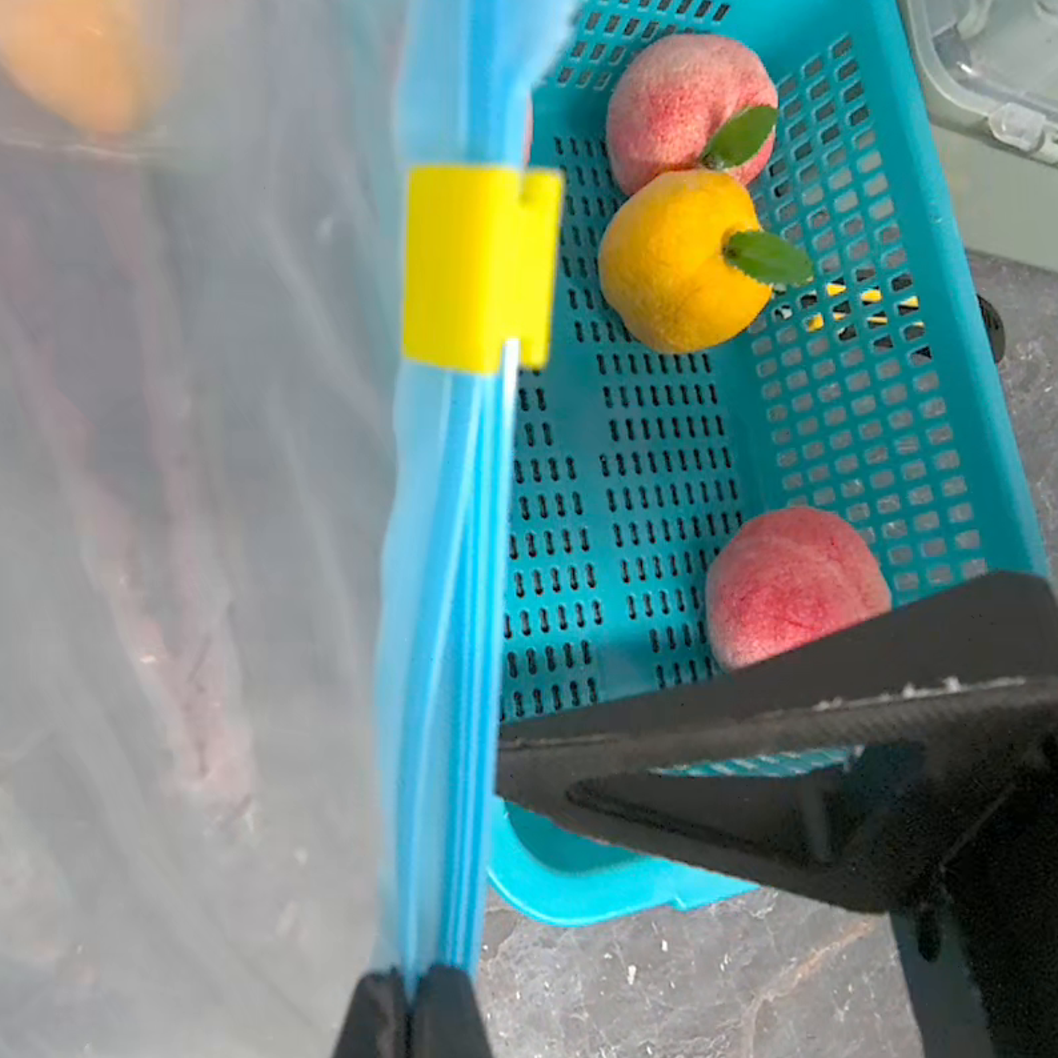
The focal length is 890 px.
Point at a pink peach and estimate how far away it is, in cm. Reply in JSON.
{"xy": [693, 83], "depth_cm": 38.9}
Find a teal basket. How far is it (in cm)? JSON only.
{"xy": [844, 409], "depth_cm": 41.1}
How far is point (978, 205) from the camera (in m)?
0.48
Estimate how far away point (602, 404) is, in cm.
41.5
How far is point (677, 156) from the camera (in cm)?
40.1
